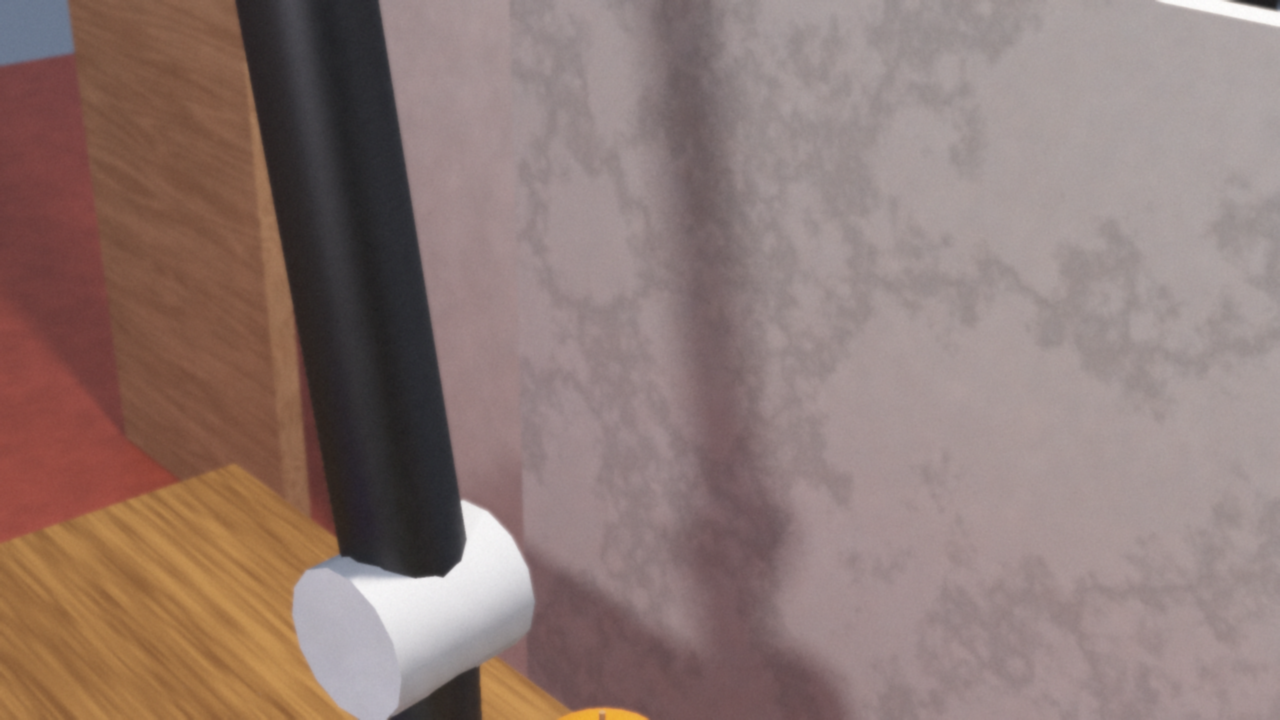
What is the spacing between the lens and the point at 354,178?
505 millimetres

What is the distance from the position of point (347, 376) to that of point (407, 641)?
0.277 ft

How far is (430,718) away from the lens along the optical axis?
564 mm

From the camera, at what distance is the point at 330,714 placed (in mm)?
807

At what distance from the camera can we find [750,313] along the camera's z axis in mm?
974

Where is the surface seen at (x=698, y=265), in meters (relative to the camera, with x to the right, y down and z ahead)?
(0.034, -0.054, 0.997)

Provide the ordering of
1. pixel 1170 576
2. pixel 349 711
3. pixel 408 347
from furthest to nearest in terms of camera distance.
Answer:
pixel 1170 576 > pixel 349 711 > pixel 408 347

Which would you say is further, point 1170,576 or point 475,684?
point 1170,576

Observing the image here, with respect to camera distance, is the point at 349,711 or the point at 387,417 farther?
the point at 349,711

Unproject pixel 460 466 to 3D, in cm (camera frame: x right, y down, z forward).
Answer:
(-20.2, 12.0, 194.6)

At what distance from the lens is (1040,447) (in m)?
0.837

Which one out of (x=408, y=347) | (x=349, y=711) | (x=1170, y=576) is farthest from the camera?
(x=1170, y=576)

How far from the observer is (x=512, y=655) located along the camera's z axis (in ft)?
6.472

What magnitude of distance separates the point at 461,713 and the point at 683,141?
47.9 cm

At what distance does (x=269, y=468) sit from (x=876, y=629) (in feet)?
4.812

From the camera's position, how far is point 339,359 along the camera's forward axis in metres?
0.521

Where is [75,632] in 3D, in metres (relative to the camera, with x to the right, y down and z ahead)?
(-0.282, 0.136, 0.867)

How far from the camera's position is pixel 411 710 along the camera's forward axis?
0.562 metres

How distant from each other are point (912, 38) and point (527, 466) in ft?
1.578

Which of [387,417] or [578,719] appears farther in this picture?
[578,719]

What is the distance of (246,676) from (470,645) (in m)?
0.315

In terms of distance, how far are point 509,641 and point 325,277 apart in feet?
0.463

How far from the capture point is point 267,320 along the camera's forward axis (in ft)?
7.140
